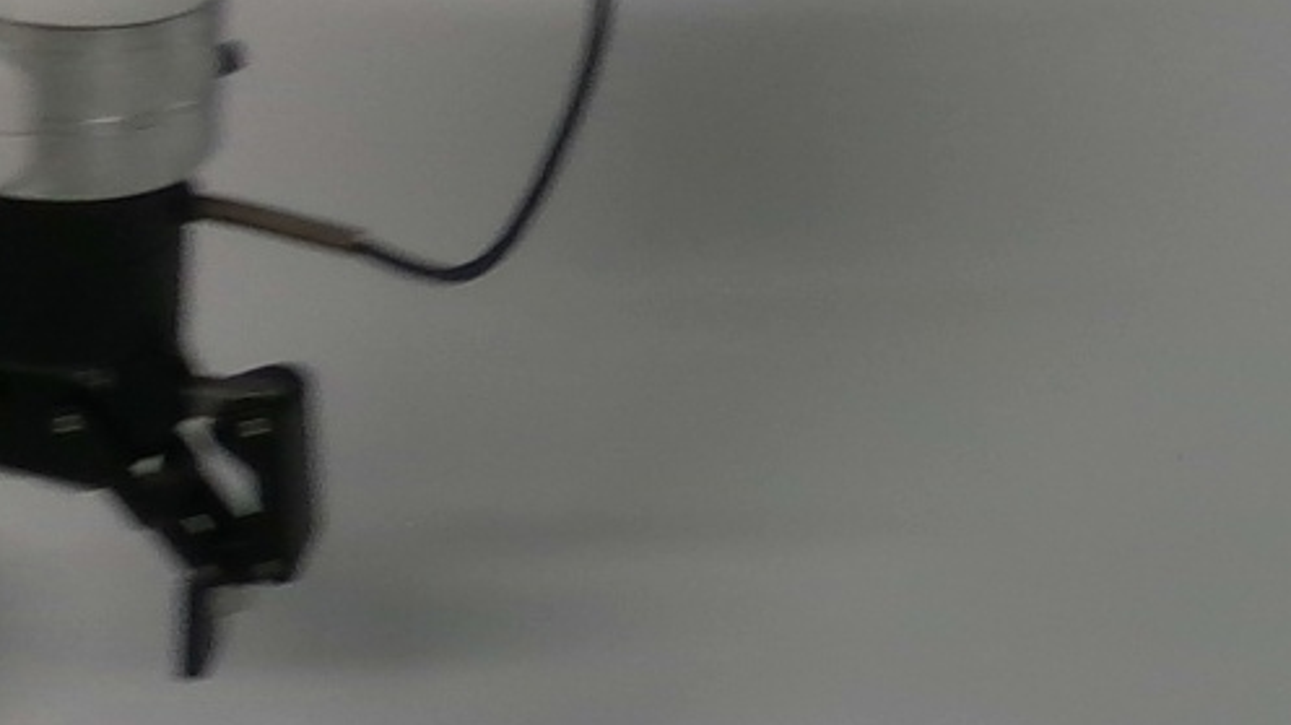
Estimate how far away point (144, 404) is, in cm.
62.7
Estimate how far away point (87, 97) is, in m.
0.55
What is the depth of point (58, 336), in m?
0.59
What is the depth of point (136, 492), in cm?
63.7
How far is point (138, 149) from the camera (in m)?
0.56
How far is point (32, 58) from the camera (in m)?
0.54
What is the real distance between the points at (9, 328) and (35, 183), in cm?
4.7
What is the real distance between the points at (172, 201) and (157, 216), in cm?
0.7
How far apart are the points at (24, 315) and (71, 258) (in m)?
0.02
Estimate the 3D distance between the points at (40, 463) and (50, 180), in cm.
11.2
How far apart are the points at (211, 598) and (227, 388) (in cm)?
6.9
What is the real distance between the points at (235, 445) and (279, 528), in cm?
2.8
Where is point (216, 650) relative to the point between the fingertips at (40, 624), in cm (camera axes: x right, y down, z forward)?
5.5, 0.7, -1.1
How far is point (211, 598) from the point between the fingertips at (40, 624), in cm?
6.2
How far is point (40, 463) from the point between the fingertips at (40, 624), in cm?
6.8
